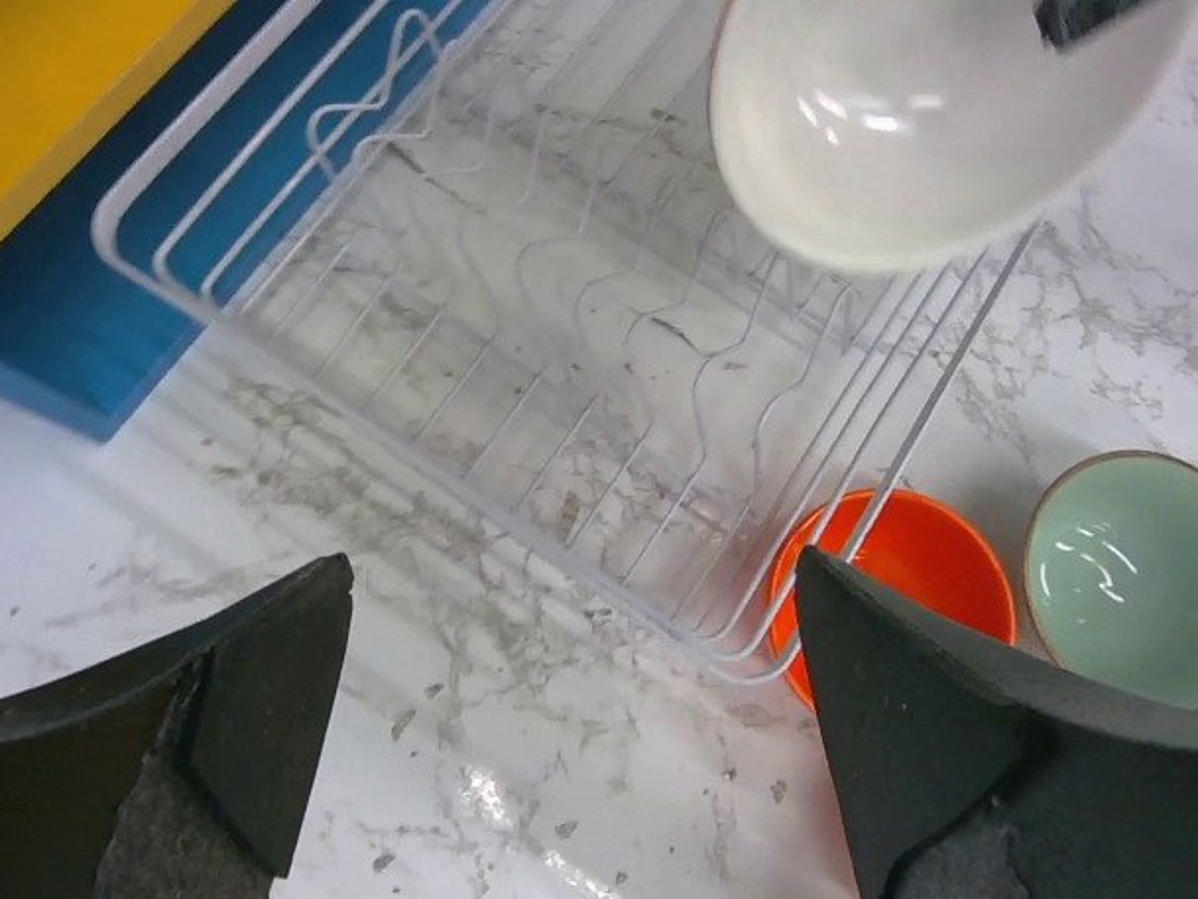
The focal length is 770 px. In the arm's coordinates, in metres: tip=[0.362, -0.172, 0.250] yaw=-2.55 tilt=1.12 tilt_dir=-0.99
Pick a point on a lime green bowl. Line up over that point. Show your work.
Lime green bowl: pixel (1112, 532)
Going straight down, the gripper lands at: (565, 626)
Gap right in the picture ≈ 0.268 m
Gap up in the picture ≈ 0.044 m
Picture right, in the arm's axes = (cos(yaw), sin(yaw)) = (cos(-2.55), sin(-2.55)) = (-0.830, -0.558)
Picture up, in the arm's axes = (-sin(yaw), cos(yaw)) = (0.558, -0.830)
Move = gap right * picture right + gap up * picture up = 0.268 * (-0.830, -0.558) + 0.044 * (0.558, -0.830) = (-0.198, -0.186) m
New position = tip + move = (0.362, -0.172) + (-0.198, -0.186) = (0.164, -0.358) m
Length of the move = sqrt((-0.198)^2 + (-0.186)^2) = 0.272 m
Already lined up (within 0.02 m)? 0.272 >= 0.02, so no
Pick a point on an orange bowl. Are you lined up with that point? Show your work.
Orange bowl: pixel (919, 549)
Going straight down, the gripper lands at: (565, 626)
Gap right in the picture ≈ 0.166 m
Gap up in the picture ≈ 0.034 m
Picture right, in the arm's axes = (cos(yaw), sin(yaw)) = (cos(-2.55), sin(-2.55)) = (-0.830, -0.558)
Picture up, in the arm's axes = (-sin(yaw), cos(yaw)) = (0.558, -0.830)
Move = gap right * picture right + gap up * picture up = 0.166 * (-0.830, -0.558) + 0.034 * (0.558, -0.830) = (-0.119, -0.121) m
New position = tip + move = (0.362, -0.172) + (-0.119, -0.121) = (0.243, -0.293) m
Length of the move = sqrt((-0.119)^2 + (-0.121)^2) = 0.170 m
Lined up (within 0.02 m)? 0.170 >= 0.02, so no
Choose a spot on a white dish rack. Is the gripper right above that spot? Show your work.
White dish rack: pixel (526, 290)
Going straight down, the gripper lands at: (565, 626)
Gap right in the picture ≈ -0.022 m
Gap up in the picture ≈ 0.176 m
Picture right, in the arm's axes = (cos(yaw), sin(yaw)) = (cos(-2.55), sin(-2.55)) = (-0.830, -0.558)
Picture up, in the arm's axes = (-sin(yaw), cos(yaw)) = (0.558, -0.830)
Move = gap right * picture right + gap up * picture up = -0.022 * (-0.830, -0.558) + 0.176 * (0.558, -0.830) = (0.116, -0.134) m
New position = tip + move = (0.362, -0.172) + (0.116, -0.134) = (0.478, -0.306) m
Length of the move = sqrt(0.116^2 + (-0.134)^2) = 0.177 m
Lined up (within 0.02 m)? 0.177 >= 0.02, so no
